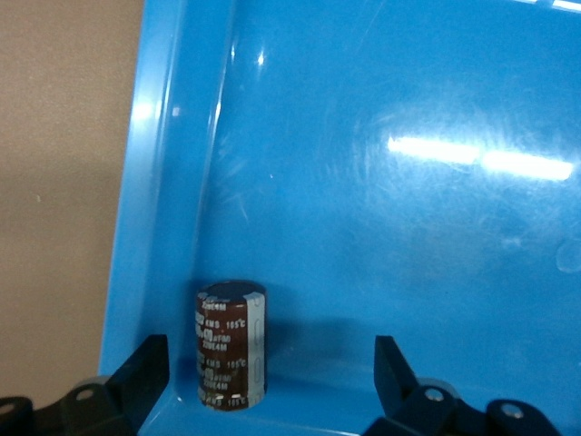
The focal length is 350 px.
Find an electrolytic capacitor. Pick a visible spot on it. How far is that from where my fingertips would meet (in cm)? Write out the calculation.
Where the fingertips would meet: pixel (271, 354), depth ≈ 16.4 cm
Electrolytic capacitor: pixel (231, 345), depth ≈ 13.3 cm
Forward = object depth - fingertip depth = 13.3 - 16.4 = -3.1 cm
Right of the fingertips ≈ -1.3 cm
Down from the fingertips ≈ -1.5 cm
Distance = sqrt(forward^2 + right^2 + down^2) = sqrt((-3.1)^2 + (-1.3)^2 + (-1.5)^2) = 3.7 cm
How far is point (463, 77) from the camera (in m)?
0.149
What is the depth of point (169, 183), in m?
0.133
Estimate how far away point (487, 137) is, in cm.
15.3
